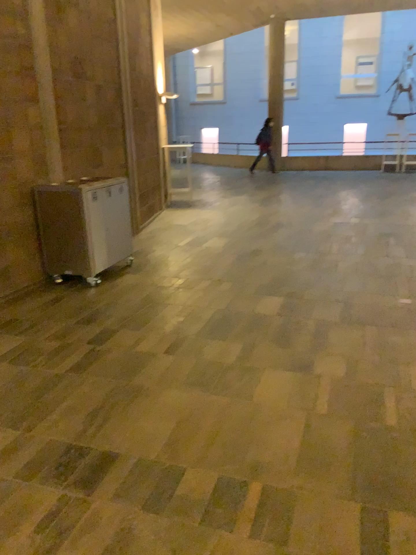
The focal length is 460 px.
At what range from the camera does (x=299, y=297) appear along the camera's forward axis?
169 inches

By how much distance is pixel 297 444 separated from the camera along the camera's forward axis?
2305 mm

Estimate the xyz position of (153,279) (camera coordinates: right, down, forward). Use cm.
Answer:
(-57, 9, 491)

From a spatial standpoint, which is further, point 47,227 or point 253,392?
point 47,227

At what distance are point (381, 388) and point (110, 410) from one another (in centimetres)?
161

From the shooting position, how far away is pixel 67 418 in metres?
2.57

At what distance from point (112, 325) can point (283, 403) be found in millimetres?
1689

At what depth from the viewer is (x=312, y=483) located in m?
2.05

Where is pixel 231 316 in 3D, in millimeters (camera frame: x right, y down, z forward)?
(209, 380, 3887)

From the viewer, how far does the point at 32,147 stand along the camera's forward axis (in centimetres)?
467

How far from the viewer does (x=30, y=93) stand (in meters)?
4.55

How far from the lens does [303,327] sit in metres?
3.66

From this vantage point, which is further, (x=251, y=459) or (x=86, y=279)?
(x=86, y=279)

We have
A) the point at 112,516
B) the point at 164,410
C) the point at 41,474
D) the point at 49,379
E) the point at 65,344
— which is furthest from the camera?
the point at 65,344

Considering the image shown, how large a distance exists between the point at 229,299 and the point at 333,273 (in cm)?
132

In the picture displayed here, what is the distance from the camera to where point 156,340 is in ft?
11.4

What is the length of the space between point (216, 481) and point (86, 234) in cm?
307

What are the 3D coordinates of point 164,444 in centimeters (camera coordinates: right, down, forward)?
(-21, 87, 233)

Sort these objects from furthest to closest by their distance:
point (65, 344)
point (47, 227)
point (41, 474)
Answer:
point (47, 227) > point (65, 344) > point (41, 474)

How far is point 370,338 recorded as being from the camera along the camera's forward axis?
344 centimetres

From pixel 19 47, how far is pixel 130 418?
12.1 feet

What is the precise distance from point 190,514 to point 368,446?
0.95m
